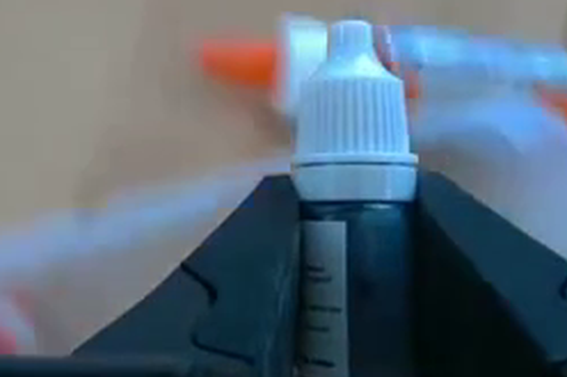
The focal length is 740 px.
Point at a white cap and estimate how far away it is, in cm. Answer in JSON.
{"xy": [353, 138], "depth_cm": 9.6}
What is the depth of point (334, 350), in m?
0.087
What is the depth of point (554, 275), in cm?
7.2
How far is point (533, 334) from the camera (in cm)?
6.1
